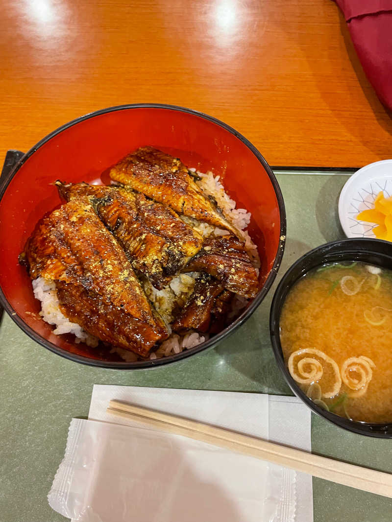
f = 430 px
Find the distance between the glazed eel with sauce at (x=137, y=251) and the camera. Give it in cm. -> 25.7cm.
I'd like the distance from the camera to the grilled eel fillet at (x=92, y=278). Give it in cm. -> 24.8cm.
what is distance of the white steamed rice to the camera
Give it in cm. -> 26.7cm.
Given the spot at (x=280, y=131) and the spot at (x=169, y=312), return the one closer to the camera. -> The spot at (x=169, y=312).
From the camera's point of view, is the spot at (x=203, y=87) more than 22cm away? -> Yes.
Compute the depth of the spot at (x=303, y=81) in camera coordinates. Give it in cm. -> 37.7cm.
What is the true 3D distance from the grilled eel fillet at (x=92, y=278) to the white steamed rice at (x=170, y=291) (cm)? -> 4.8cm.
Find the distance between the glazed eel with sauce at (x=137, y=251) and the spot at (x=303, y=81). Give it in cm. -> 23.2cm.
